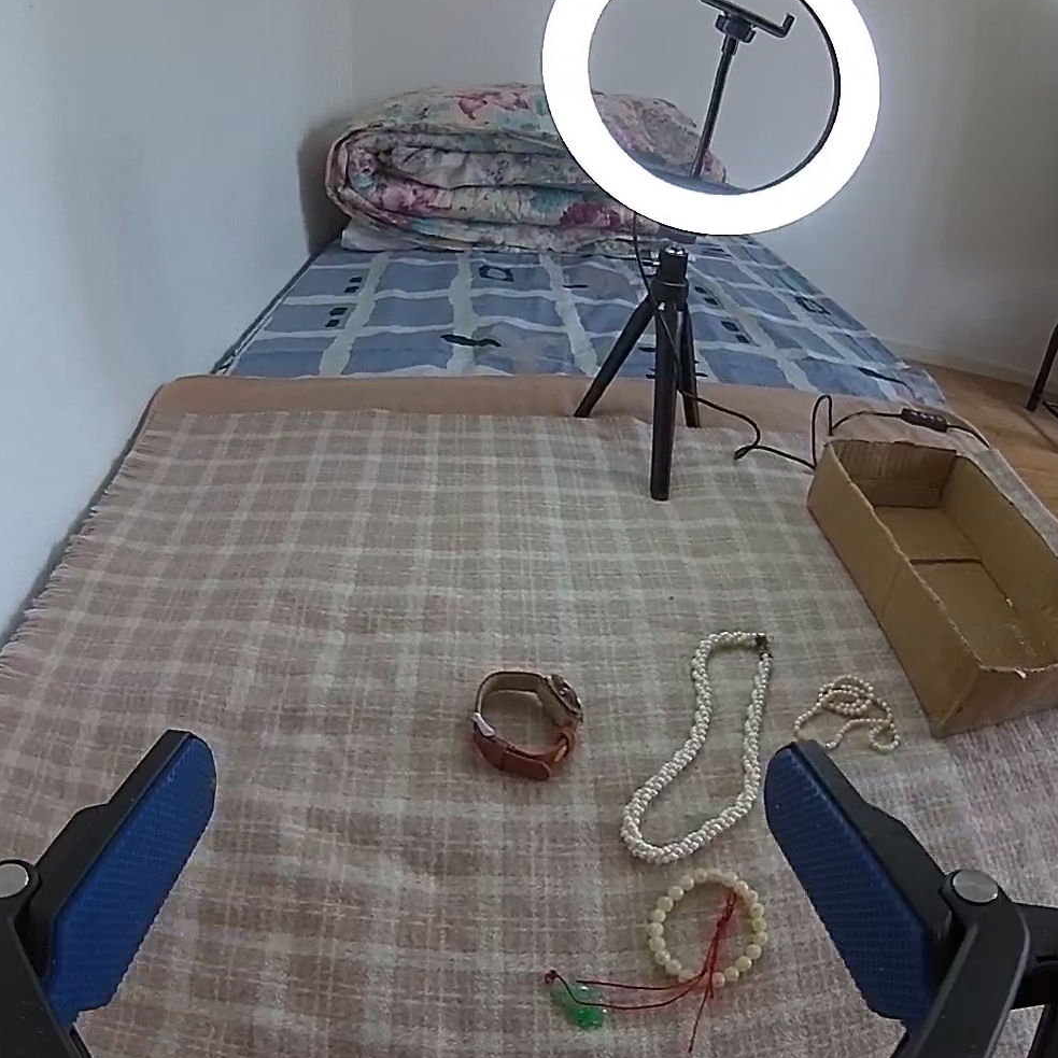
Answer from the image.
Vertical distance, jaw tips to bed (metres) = 0.191
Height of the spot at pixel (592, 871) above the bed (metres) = 0.000
